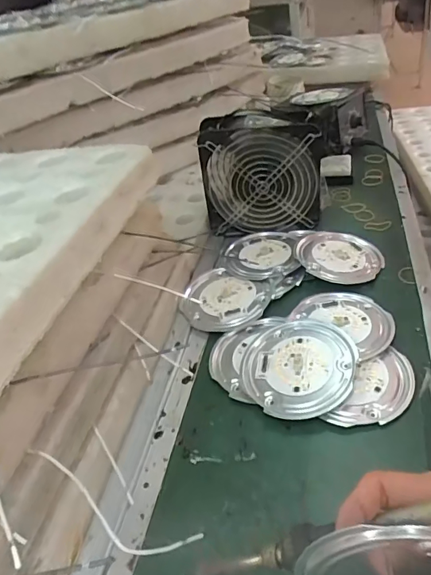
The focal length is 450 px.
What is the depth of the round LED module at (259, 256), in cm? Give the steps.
Edges: (218, 263), (295, 251)
True span ≈ 9.7 cm
Apparent span = sqrt((295 - 218)^2 + (263 - 251)^2) = 78 px
Distance = focal length * true span / apparent span = 450 * 9.7 / 78 = 56.0 cm
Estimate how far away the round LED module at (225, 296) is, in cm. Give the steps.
Edges: (179, 300), (270, 300)
True span ≈ 10.2 cm
Apparent span = 270 - 179 = 91 px
Distance = focal length * true span / apparent span = 450 * 10.2 / 91 = 50.4 cm
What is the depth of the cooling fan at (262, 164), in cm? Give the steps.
Edges: (198, 152), (328, 152)
True span ≈ 17.0 cm
Apparent span = 328 - 198 = 130 px
Distance = focal length * true span / apparent span = 450 * 17.0 / 130 = 58.8 cm
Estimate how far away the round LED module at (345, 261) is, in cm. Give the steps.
Edges: (295, 252), (384, 264)
True span ≈ 10.9 cm
Apparent span = sqrt((384 - 295)^2 + (264 - 252)^2) = 90 px
Distance = focal length * true span / apparent span = 450 * 10.9 / 90 = 54.5 cm
